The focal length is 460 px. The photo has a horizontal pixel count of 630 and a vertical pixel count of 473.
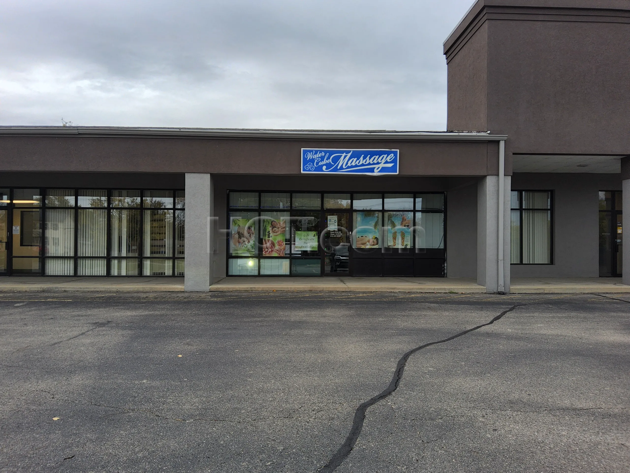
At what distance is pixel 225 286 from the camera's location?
1353 cm

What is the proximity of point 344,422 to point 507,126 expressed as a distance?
38.8 ft

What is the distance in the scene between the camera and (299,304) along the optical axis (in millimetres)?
11133

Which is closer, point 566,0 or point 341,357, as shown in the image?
point 341,357

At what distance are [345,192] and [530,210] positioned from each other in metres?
6.81

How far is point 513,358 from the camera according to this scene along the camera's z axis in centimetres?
644

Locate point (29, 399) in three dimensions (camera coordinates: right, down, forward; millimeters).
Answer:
(-2967, 1693, 4805)

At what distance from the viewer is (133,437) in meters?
3.98

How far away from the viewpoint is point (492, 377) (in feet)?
18.4

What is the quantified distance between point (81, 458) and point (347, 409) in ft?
7.75

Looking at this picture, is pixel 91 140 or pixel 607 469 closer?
pixel 607 469

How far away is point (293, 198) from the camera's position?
16.5m

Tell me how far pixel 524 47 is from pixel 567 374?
11.1 m

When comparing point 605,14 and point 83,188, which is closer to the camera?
point 605,14

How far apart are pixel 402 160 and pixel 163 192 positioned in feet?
27.4

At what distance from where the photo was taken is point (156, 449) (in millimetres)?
3770

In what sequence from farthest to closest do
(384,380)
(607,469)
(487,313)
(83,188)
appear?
(83,188)
(487,313)
(384,380)
(607,469)

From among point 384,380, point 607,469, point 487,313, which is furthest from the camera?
point 487,313

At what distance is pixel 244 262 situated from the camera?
1638 cm

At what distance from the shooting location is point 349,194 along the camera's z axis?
16.6m

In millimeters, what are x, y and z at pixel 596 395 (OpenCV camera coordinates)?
(3040, 1719, 4992)

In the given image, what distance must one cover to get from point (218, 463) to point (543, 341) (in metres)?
5.96

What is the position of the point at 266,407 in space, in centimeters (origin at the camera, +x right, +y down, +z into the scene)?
(-49, 172, 465)
